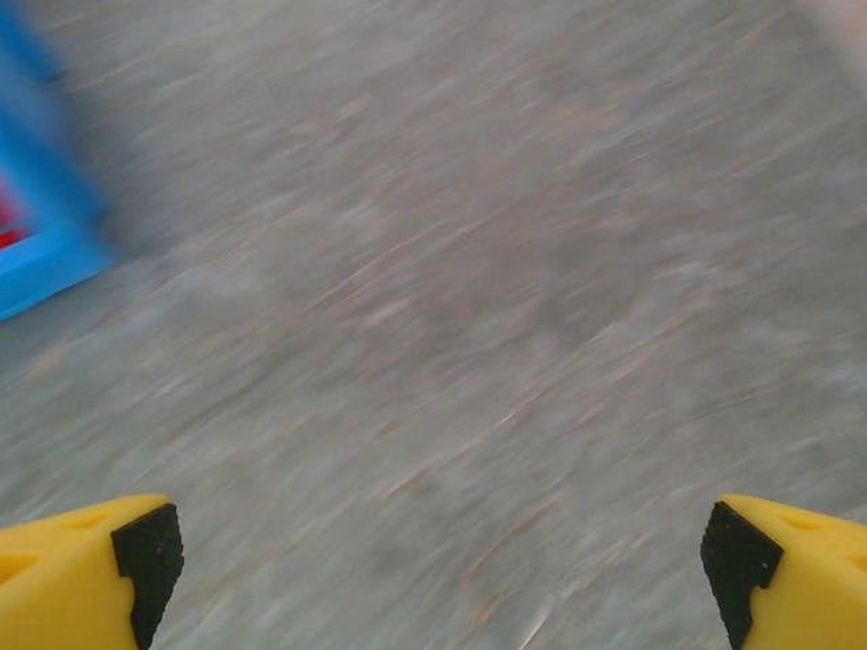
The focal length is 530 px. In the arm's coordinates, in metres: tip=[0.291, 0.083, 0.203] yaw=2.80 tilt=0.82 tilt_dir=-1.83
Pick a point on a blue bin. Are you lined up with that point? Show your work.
Blue bin: at (34, 264)
Spot straight below the gripper: (471, 520)
Offset right in the image ≈ -0.225 m
Offset up in the image ≈ 0.126 m
Image right, in the arm's axes = (cos(yaw), sin(yaw)) = (cos(2.80), sin(2.80)) = (-0.942, 0.335)
Image up, in the arm's axes = (-sin(yaw), cos(yaw)) = (-0.335, -0.942)
Move = offset right × image right + offset up × image up = -0.225 × (-0.942, 0.335) + 0.126 × (-0.335, -0.942) = (0.170, -0.194) m
Target = tip + move = (0.291, 0.083) + (0.170, -0.194) = (0.461, -0.111) m
Distance to move = √(0.170² + (-0.194)²) = 0.258 m
Lined up (within 0.02 m)? 0.258 ≥ 0.02, so no
